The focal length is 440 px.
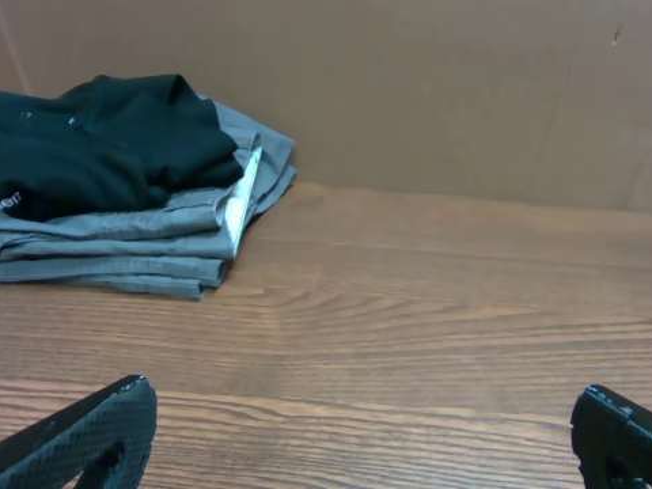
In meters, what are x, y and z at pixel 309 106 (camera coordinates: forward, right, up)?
(0.562, -0.020, 0.174)

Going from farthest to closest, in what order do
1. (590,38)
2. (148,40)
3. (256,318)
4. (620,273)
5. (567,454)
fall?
(148,40) → (590,38) → (620,273) → (256,318) → (567,454)

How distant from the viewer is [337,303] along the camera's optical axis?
0.390m

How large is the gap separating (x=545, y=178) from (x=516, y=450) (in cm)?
42.4

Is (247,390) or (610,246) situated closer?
(247,390)

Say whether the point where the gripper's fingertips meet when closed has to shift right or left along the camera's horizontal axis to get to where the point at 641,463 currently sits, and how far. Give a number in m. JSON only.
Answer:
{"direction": "right", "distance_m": 0.045}

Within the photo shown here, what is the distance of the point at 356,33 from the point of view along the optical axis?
0.511m

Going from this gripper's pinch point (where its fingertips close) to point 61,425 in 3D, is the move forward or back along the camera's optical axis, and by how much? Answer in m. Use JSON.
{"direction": "back", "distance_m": 0.022}

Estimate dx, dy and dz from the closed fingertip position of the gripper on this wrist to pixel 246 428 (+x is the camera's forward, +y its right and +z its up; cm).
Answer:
(18.6, -5.7, -8.1)

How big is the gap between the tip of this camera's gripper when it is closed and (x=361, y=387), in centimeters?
22.7

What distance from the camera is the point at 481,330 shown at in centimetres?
36.4

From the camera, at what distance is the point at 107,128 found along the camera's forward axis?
44.7cm

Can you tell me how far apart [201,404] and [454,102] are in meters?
0.444

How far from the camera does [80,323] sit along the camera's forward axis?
1.182 feet

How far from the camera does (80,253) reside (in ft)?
1.256

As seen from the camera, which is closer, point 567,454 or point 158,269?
point 567,454

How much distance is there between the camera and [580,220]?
1.819 ft

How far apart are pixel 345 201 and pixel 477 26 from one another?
258mm

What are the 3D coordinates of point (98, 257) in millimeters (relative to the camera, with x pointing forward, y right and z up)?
(388, -189, -11)

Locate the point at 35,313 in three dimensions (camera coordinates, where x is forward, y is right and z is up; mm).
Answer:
(370, -228, -54)

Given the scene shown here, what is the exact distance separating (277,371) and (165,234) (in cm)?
15.8

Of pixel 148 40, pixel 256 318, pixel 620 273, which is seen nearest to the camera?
pixel 256 318

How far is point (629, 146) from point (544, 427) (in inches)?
17.52

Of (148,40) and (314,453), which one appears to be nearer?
(314,453)

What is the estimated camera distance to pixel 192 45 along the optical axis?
1.767 ft

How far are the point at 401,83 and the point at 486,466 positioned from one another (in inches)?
17.03

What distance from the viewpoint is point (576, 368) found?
32.7cm
